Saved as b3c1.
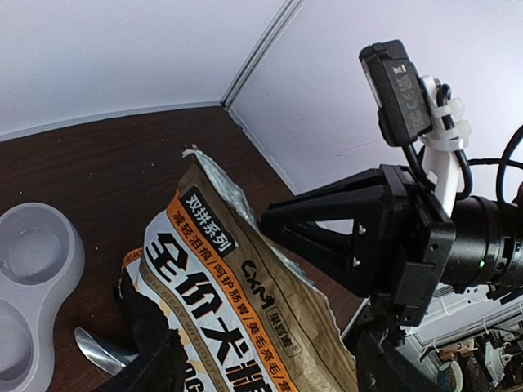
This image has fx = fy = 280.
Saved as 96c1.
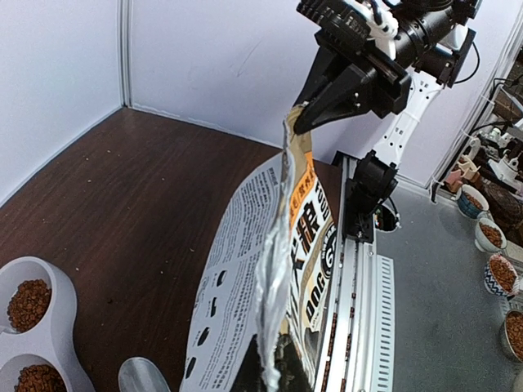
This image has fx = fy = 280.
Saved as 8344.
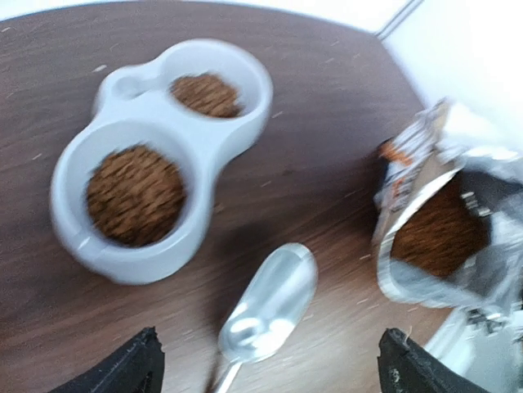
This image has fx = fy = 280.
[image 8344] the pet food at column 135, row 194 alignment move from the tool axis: Left 4.8 inches; up 0.0 inches
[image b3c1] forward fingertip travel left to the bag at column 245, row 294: 3.5 inches
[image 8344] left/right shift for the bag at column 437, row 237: Right 8.7 inches
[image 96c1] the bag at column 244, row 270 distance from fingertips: 4.7 inches
